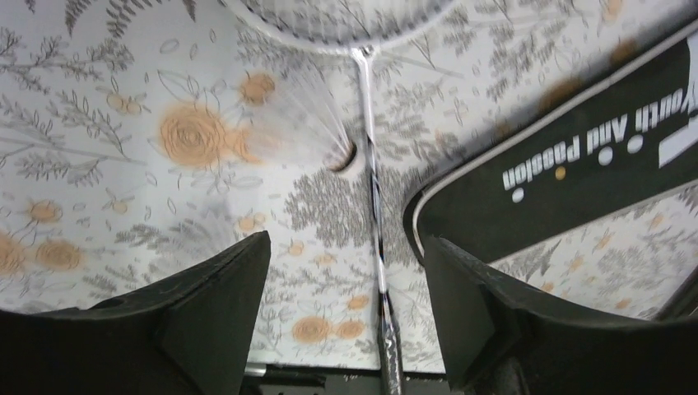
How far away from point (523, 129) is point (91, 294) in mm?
365

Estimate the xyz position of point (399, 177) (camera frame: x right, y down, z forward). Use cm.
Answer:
(3.9, -1.9, 28.5)

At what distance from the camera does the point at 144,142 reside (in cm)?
23.2

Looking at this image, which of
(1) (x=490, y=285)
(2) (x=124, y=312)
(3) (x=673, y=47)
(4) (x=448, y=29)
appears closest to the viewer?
(2) (x=124, y=312)

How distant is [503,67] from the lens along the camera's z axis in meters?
0.255

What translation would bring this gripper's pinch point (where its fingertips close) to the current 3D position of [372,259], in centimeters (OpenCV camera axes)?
(2.2, 3.5, 17.4)

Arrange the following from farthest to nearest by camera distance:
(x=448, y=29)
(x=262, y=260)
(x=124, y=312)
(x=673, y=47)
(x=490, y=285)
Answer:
(x=673, y=47) > (x=448, y=29) > (x=262, y=260) > (x=490, y=285) > (x=124, y=312)

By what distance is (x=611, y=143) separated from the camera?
283 mm

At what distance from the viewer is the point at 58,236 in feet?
0.830

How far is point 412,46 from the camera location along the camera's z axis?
23.5cm

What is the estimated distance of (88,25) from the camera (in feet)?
0.638

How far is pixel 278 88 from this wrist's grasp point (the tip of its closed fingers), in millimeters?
132

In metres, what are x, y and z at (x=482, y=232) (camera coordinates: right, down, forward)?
(0.113, 0.027, 0.303)

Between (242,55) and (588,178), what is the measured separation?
28.8cm

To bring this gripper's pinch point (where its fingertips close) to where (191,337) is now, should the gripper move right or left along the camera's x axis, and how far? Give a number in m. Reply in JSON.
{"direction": "left", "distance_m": 0.034}

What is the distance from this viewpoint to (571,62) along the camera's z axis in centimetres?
26.3

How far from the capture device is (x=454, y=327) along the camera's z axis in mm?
109

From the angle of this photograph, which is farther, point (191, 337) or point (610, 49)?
point (610, 49)

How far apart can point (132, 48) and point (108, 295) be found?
0.649 feet

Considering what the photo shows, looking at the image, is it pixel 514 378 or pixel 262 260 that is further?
pixel 262 260

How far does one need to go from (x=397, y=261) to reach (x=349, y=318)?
8.2cm

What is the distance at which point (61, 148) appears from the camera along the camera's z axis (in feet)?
0.733

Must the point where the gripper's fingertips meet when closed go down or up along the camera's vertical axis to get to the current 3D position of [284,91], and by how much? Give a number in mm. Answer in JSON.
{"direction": "up", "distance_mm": 91}

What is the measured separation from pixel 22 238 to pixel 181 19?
0.194 metres

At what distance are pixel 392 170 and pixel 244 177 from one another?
11.3 cm

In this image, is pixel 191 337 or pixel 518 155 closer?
pixel 191 337

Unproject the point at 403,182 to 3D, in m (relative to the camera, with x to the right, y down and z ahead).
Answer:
(0.043, -0.015, 0.287)
